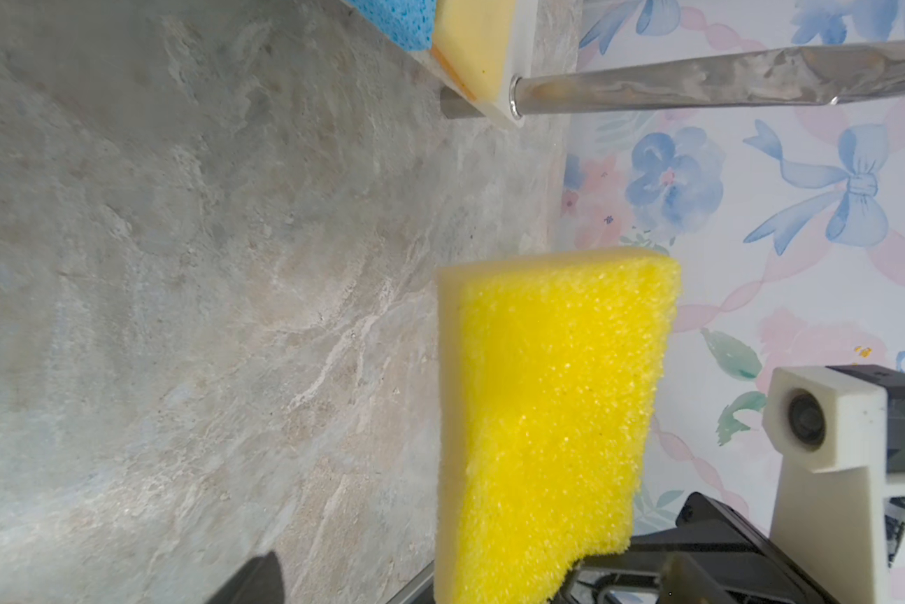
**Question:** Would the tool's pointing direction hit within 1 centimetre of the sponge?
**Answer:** No

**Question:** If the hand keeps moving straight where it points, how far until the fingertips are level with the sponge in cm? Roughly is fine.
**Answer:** 4

